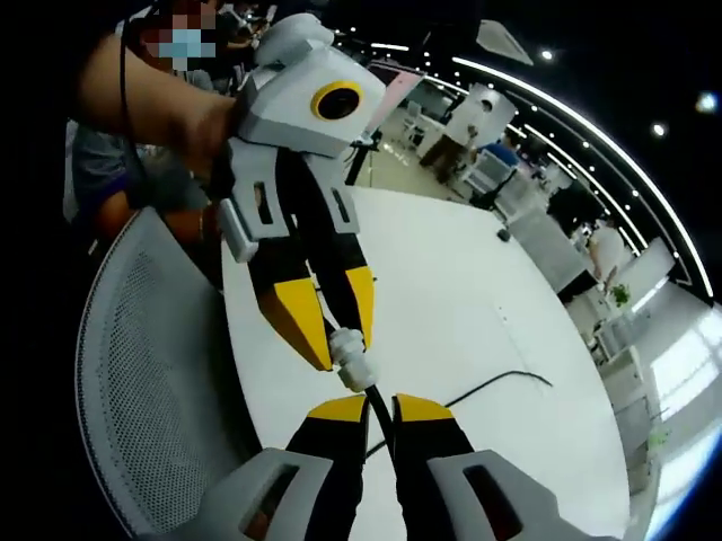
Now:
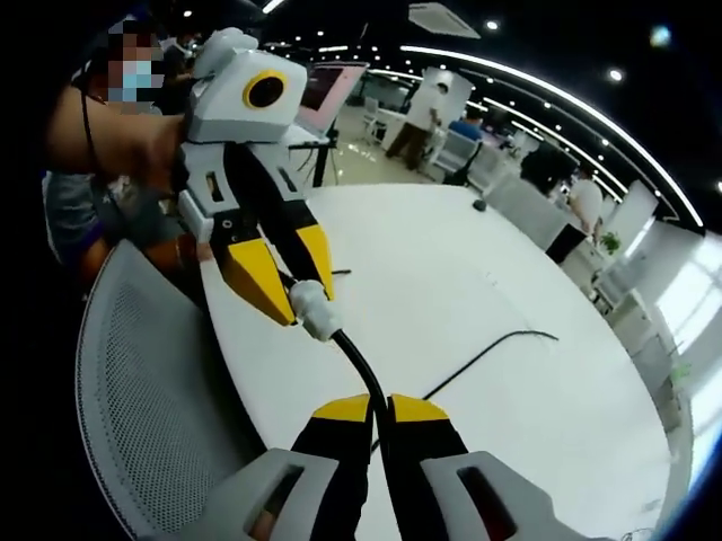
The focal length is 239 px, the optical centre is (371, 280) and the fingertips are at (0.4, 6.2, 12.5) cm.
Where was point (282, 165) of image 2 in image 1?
[337, 186]
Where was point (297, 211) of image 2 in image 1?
[348, 246]
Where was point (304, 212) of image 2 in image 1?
[354, 248]
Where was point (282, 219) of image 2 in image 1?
[332, 254]
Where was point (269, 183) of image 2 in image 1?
[321, 206]
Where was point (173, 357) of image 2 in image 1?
[180, 339]
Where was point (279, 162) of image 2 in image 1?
[334, 182]
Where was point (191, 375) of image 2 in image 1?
[196, 363]
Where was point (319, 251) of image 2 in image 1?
[366, 300]
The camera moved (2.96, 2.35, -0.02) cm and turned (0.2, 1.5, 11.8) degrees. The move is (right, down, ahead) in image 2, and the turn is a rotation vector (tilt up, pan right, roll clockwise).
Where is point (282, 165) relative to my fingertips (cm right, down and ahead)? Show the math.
Same point in image 1: (337, 186)
Lens distortion: too large to triangulate
Depth by eye ~ 14.7 cm
Right of the camera ~ -6.3 cm
Down from the camera ~ -8.2 cm
Offset = (right, down, depth) - fingertips = (-6.3, -8.2, 14.7) - (0.4, 6.2, 12.5) = (-6.7, -14.4, 2.2) cm
Between the fingers? no
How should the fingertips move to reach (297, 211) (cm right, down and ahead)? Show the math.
Same point in image 1: (348, 246)
Lens distortion: too large to triangulate
Depth by eye ~ 13.9 cm
Right of the camera ~ -4.6 cm
Down from the camera ~ -4.3 cm
Offset = (right, down, depth) - fingertips = (-4.6, -4.3, 13.9) - (0.4, 6.2, 12.5) = (-5.0, -10.5, 1.4) cm
Between the fingers? no
